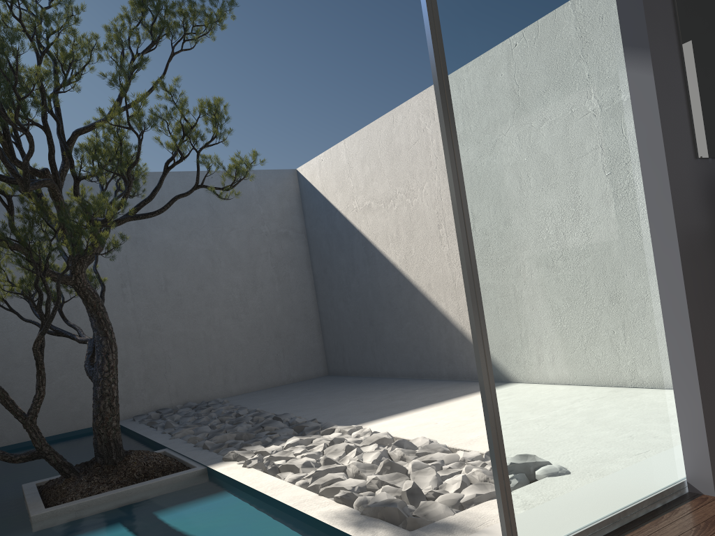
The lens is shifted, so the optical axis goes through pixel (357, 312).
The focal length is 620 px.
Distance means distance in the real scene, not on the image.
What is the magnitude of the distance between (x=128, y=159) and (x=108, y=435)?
176cm

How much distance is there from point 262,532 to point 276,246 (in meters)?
5.55

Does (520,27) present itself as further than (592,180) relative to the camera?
No

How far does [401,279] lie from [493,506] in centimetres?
420

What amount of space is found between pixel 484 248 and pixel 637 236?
0.75 meters

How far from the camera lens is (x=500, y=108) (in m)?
1.94

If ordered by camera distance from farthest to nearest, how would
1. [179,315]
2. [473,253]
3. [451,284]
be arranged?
[179,315] > [451,284] > [473,253]

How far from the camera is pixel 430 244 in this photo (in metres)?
6.01

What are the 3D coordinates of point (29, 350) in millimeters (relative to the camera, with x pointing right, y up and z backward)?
(-3398, -393, -6401)

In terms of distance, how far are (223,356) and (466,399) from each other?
359 cm

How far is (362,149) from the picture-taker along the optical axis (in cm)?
678

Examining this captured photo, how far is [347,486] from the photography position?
2.91 m

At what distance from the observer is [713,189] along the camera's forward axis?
2.32 meters

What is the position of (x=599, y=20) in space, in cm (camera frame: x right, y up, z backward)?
(87, 105, -222)

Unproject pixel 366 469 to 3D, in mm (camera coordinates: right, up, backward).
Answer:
(49, -808, -3188)

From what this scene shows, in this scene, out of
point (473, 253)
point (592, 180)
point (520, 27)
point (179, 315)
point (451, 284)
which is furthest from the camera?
point (179, 315)

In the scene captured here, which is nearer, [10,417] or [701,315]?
[701,315]

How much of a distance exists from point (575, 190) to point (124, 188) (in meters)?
3.91

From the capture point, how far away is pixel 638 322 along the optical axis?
2.22 metres

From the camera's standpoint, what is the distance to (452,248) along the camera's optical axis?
5.75 metres

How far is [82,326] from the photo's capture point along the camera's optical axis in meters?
6.68

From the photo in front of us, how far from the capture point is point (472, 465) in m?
2.99

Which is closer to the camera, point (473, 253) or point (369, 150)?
point (473, 253)
